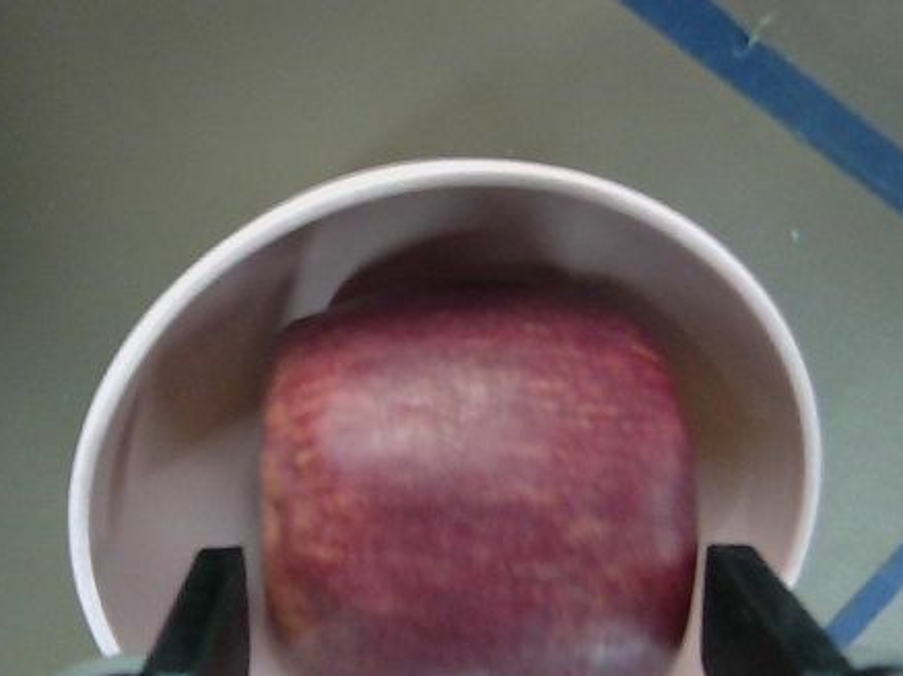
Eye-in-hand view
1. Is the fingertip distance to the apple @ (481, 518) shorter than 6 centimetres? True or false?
True
